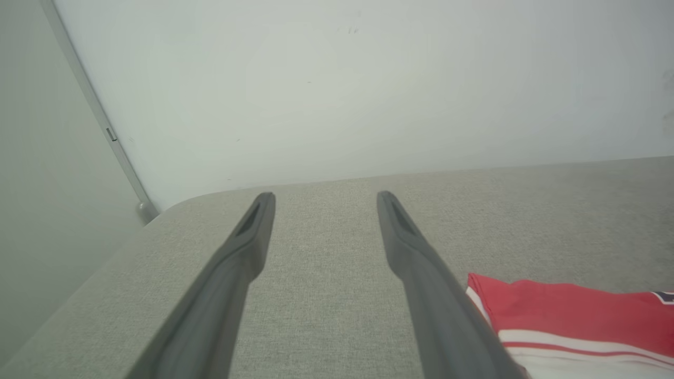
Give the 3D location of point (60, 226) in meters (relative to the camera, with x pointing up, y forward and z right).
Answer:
(-0.100, 0.536, -0.607)

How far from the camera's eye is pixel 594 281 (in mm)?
222

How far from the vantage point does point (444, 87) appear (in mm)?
577

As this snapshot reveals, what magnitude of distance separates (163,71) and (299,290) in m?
0.627

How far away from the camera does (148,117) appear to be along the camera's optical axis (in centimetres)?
66.2

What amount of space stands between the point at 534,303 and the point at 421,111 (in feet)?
1.571

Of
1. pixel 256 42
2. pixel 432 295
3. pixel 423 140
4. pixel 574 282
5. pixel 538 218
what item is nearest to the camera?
pixel 432 295

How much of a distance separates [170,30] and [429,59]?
572 millimetres

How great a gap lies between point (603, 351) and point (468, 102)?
1.735 feet

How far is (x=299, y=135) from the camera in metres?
0.658

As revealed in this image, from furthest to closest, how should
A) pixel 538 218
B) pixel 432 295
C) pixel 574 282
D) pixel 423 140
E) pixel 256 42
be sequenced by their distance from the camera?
pixel 423 140
pixel 256 42
pixel 538 218
pixel 574 282
pixel 432 295

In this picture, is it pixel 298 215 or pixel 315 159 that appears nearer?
pixel 298 215

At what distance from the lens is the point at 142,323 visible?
250 mm

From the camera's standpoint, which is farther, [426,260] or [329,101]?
[329,101]

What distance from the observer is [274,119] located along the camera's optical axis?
0.642 meters

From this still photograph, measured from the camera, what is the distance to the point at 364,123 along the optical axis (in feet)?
2.062

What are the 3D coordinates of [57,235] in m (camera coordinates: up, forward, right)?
(-0.119, 0.528, -0.606)

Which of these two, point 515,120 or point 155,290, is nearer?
point 155,290

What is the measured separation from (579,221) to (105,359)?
0.516 meters

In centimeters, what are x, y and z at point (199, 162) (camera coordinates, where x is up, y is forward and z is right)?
(5.0, 72.1, -38.4)

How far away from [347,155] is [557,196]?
437 millimetres

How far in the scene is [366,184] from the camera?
45.1cm

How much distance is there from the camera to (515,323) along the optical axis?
0.197 meters
